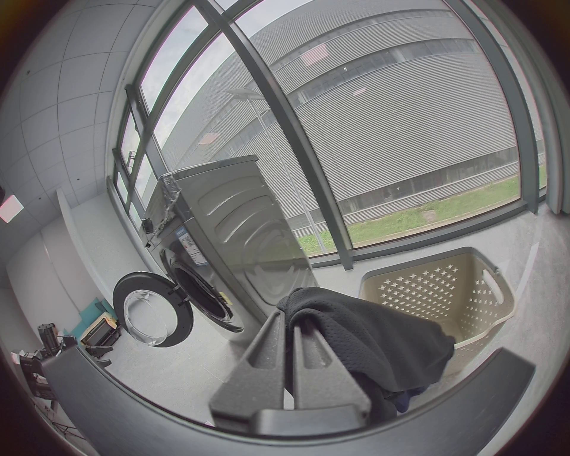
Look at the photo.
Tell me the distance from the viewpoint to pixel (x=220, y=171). That's 431 mm.
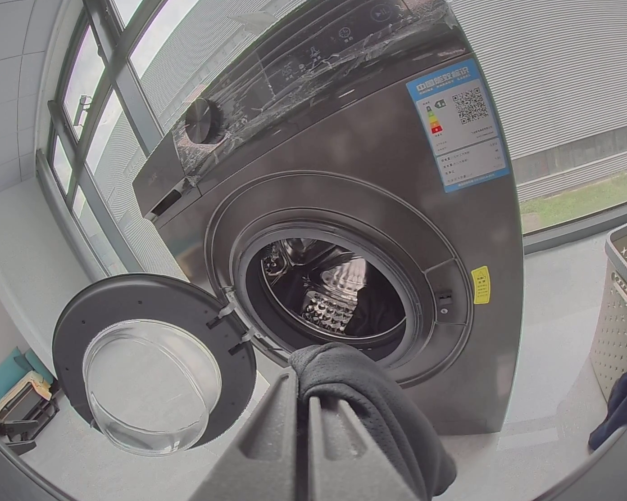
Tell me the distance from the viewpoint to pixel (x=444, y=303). That's 282 mm.
